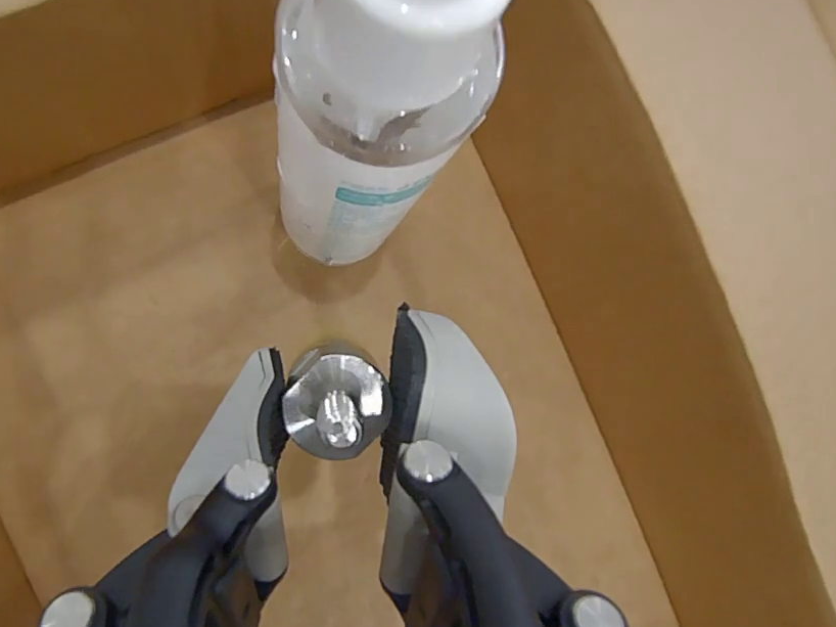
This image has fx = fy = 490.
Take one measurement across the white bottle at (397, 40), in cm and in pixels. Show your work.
Physical size ≈ 3.9 cm
Opposite edges: (277, 19), (503, 60)
Apparent size = √((503 − 277)² + (60 − 19)²) = 230 px
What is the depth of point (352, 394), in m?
0.114
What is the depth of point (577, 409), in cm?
18.4
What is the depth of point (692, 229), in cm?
11.9
